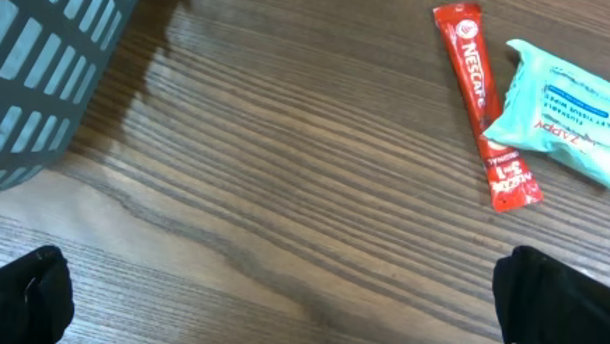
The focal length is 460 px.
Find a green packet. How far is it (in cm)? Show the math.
Position in the image: (574, 117)
Edge pixels: (565, 163), (600, 77)
Apparent size = sqrt((600 - 565)^2 + (163 - 77)^2) = 93 px
Real size: about 6.6 cm
Depth = focal length * real size / apparent size = 460 * 6.6 / 93 = 32.6 cm
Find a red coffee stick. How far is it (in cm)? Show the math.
Position in the image: (459, 17)
Edge pixels: (452, 4), (519, 206)
Apparent size = sqrt((519 - 452)^2 + (206 - 4)^2) = 213 px
Real size: about 15.4 cm
Depth = focal length * real size / apparent size = 460 * 15.4 / 213 = 33.3 cm
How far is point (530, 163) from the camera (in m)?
0.332
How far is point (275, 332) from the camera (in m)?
0.306
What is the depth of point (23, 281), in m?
0.079
